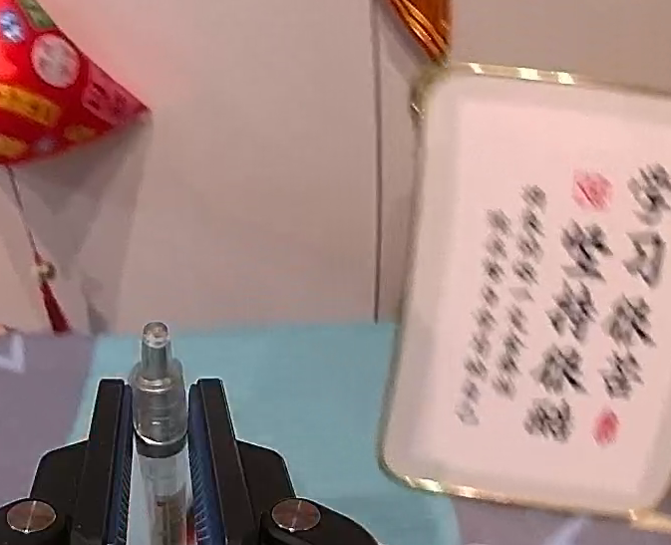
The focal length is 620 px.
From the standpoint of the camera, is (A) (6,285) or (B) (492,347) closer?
(B) (492,347)

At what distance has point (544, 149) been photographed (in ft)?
1.026

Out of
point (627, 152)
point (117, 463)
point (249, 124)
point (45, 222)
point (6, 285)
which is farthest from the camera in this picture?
point (6, 285)

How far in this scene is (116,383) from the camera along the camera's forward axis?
0.114 meters

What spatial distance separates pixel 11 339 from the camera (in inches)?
18.31

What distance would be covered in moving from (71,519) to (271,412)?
1.129ft

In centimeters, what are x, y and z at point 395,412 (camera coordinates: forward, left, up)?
(36.0, -3.8, -8.3)

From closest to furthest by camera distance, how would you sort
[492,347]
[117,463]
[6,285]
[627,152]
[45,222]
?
[117,463]
[627,152]
[492,347]
[45,222]
[6,285]

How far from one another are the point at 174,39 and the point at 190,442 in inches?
19.90

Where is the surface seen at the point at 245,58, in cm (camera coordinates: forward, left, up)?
(55.0, 7.8, 20.1)

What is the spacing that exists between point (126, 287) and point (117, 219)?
9.8 centimetres

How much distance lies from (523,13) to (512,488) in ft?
1.372

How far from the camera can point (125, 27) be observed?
520 millimetres

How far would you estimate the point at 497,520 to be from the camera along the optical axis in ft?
1.134

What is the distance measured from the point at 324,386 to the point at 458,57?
0.333m

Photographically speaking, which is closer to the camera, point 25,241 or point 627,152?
point 627,152

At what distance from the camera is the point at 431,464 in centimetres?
36.0

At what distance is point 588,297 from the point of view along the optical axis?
321mm

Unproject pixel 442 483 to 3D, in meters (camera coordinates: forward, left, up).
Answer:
(0.361, -0.071, -0.128)

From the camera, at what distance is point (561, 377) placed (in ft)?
1.091

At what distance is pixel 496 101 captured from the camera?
0.314m

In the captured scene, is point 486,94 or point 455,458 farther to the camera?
point 455,458

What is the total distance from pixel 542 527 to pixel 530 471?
0.037 m
